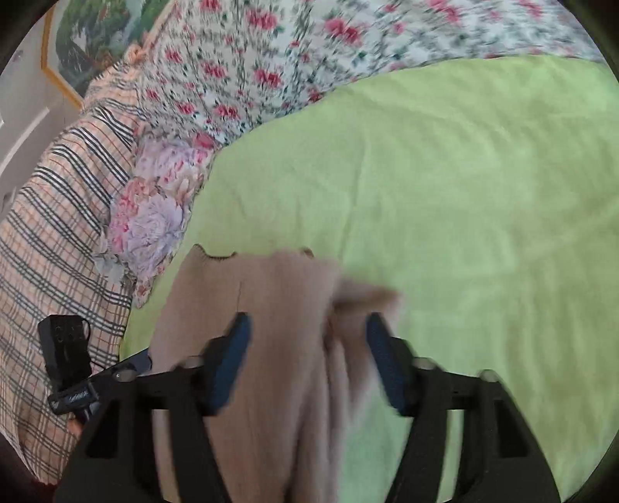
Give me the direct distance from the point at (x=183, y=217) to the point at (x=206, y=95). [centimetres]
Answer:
About 27.1 cm.
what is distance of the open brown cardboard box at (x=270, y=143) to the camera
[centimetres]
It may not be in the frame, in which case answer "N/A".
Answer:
N/A
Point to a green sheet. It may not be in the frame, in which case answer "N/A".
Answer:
(x=464, y=193)
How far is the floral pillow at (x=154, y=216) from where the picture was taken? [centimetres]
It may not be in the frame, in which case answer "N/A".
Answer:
About 45.7 cm from the camera.
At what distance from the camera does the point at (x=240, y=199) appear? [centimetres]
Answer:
34.7 cm from the camera.
